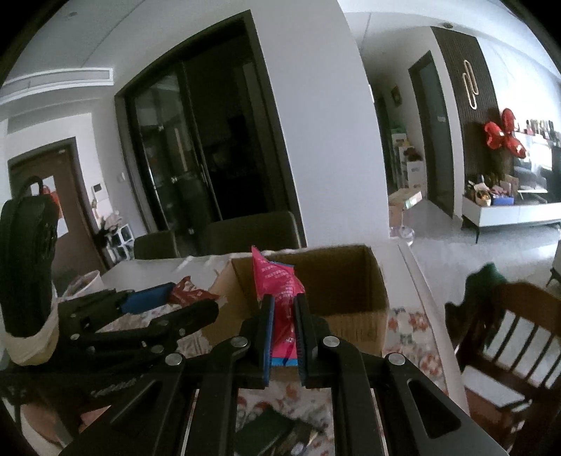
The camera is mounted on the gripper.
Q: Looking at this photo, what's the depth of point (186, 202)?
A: Around 179 centimeters
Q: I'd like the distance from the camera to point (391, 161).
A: Around 338 centimeters
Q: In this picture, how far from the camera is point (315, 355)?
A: Around 7 centimeters
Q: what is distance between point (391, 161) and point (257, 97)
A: Around 302 centimeters
